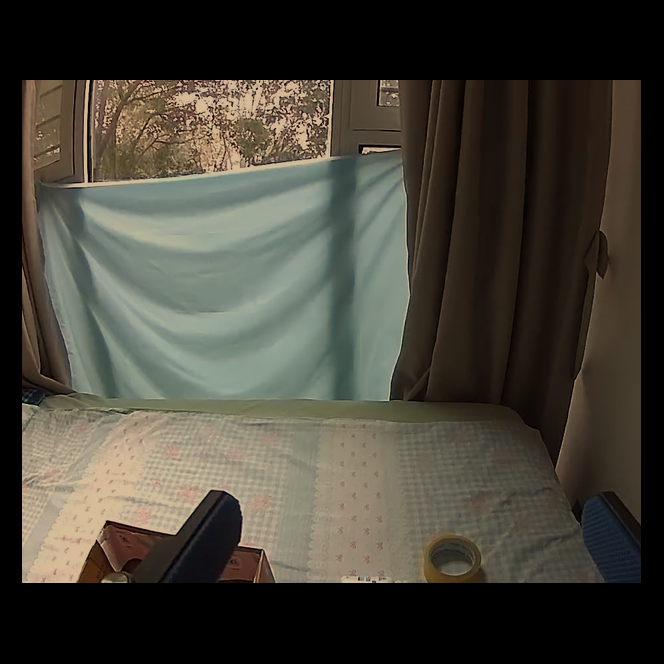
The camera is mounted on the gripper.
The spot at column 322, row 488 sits 770 mm from the camera.
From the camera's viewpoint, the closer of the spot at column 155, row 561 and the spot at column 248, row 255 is the spot at column 155, row 561.
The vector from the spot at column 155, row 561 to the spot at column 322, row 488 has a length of 740 mm.
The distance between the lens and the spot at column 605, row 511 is 83 mm.
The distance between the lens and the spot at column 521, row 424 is 919 mm.
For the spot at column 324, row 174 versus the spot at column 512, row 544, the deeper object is the spot at column 324, row 174.
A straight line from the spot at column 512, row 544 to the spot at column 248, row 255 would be 985 mm long.
